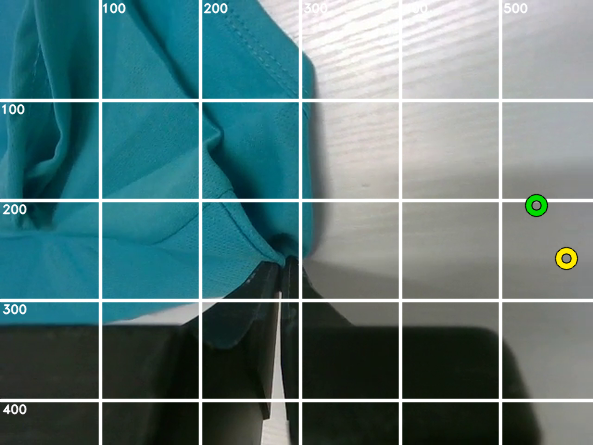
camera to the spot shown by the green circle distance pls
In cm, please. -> 11.6
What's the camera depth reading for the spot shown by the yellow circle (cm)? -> 11.7
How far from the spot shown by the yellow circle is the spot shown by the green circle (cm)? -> 2.0
